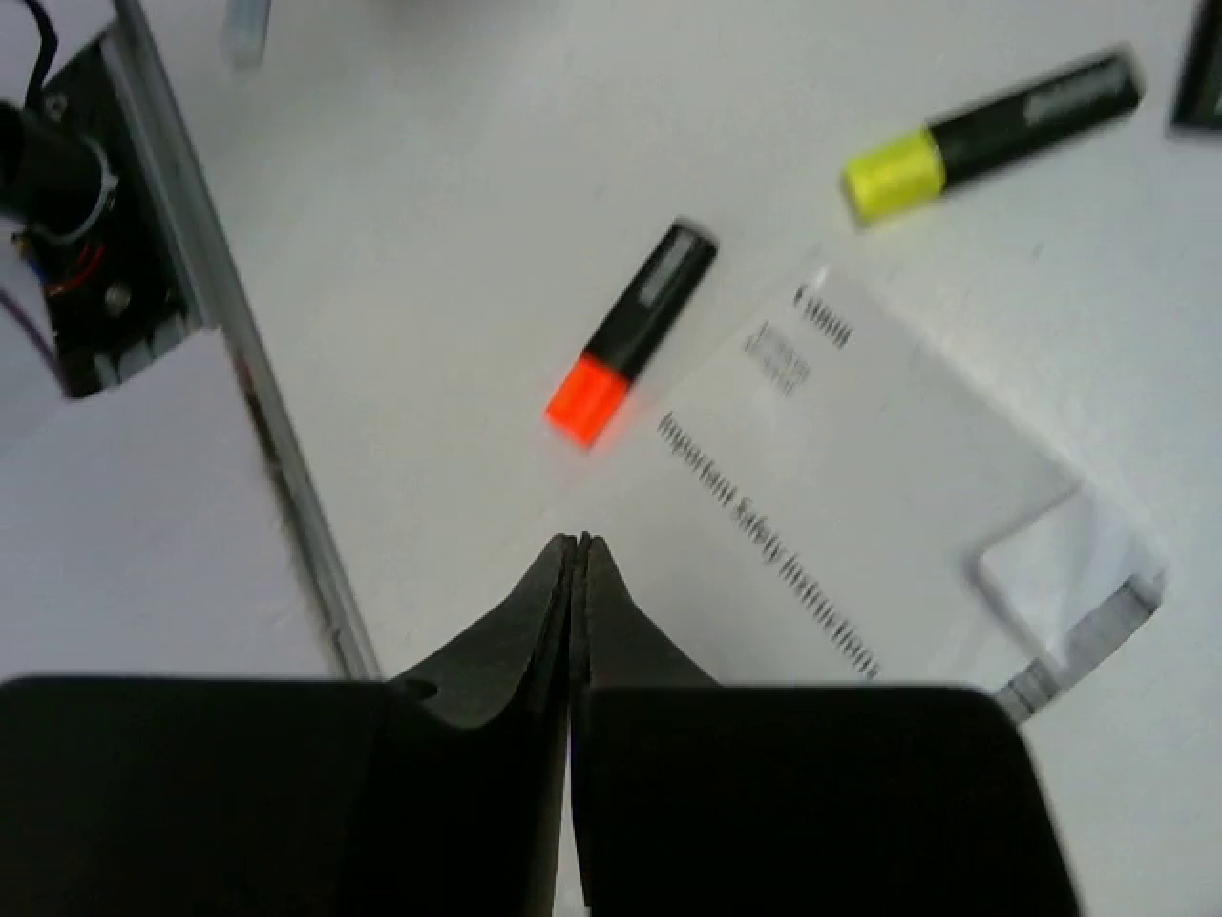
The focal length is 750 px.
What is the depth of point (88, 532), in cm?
44.2
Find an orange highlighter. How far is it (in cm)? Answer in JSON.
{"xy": [629, 329], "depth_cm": 32.5}
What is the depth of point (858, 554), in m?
0.281
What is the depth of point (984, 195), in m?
0.294
